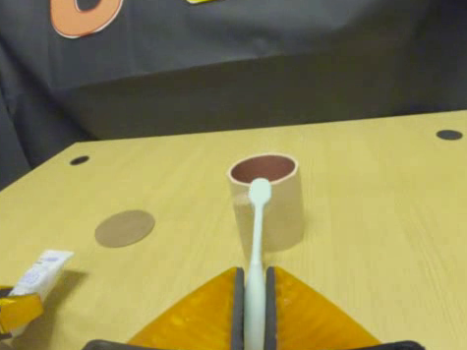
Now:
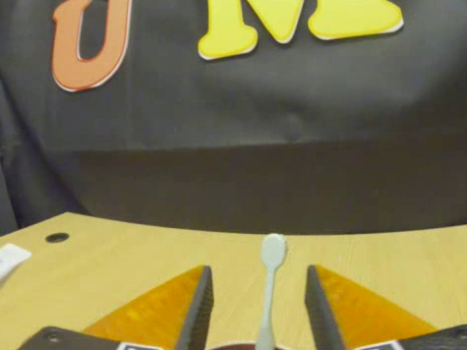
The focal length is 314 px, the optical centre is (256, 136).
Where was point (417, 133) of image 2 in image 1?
[347, 49]
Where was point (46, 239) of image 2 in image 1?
[70, 163]
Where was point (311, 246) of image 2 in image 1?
[278, 135]
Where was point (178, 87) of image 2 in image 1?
[170, 24]
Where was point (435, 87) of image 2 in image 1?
[359, 18]
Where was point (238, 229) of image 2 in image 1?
[225, 127]
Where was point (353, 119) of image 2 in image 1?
[302, 40]
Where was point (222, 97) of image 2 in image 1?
[207, 30]
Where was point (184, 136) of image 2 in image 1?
[179, 60]
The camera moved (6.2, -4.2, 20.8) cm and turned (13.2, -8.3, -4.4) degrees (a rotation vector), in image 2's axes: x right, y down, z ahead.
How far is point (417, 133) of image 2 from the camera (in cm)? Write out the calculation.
In image 1: (347, 49)
Lens distortion: too large to triangulate
Depth by eye ~ 41.9 cm
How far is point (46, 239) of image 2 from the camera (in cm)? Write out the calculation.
In image 1: (70, 163)
Lens distortion: too large to triangulate
Depth by eye ~ 52.4 cm
